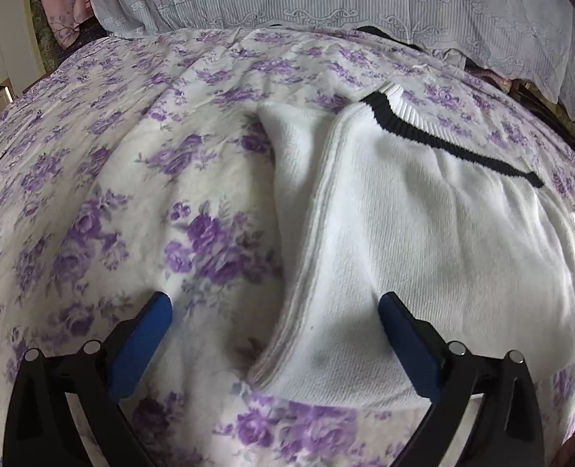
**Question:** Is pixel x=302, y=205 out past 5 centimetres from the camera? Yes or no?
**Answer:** yes

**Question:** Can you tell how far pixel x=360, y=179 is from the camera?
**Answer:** 15.0 centimetres

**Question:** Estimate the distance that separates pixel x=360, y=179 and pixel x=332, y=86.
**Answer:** 15.3 centimetres

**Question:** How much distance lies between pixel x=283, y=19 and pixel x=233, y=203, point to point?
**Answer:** 59.3 centimetres

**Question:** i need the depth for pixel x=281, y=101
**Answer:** 20.4 centimetres

